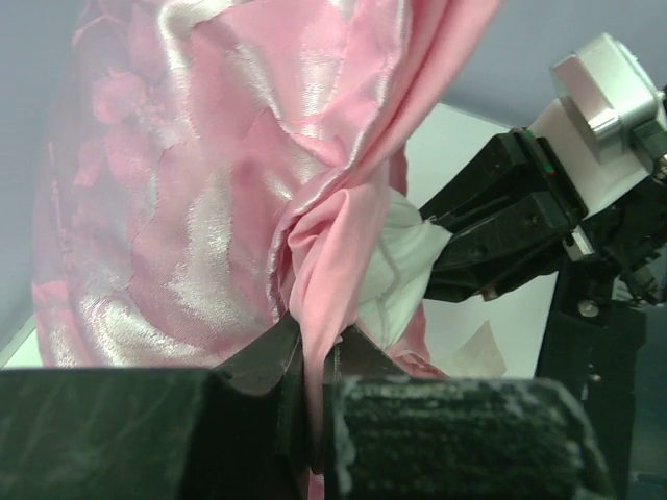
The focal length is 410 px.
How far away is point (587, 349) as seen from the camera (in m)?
0.603

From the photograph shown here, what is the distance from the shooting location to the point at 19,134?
50.2 cm

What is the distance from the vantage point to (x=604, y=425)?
0.555 m

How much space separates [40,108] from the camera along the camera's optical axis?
1.687ft

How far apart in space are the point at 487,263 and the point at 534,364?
0.433 m

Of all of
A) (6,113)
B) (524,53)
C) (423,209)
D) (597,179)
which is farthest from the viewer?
(524,53)

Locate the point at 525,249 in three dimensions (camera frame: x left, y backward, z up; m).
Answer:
(-0.100, -0.215, 0.002)

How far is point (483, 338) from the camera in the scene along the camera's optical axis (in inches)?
23.59

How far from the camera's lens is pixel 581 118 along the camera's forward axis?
0.576 feet

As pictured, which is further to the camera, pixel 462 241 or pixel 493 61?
pixel 493 61

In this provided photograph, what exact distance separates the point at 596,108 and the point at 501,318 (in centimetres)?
51.0

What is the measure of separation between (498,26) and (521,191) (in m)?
0.620

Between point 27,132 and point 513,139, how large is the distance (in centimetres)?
57.7

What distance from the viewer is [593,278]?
63.7 cm

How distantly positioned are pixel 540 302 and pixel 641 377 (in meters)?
0.169

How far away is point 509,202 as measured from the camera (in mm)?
230

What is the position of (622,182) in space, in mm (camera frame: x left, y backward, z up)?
(-132, -187, 33)

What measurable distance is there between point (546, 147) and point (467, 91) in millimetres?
689

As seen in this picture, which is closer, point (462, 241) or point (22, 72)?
point (462, 241)

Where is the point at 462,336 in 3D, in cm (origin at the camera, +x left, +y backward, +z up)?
(-18.6, -61.1, -12.5)

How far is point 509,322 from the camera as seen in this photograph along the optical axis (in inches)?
24.55

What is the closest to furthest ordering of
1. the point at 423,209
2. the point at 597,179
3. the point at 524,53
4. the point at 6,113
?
the point at 597,179
the point at 423,209
the point at 6,113
the point at 524,53

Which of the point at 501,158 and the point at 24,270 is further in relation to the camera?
the point at 24,270
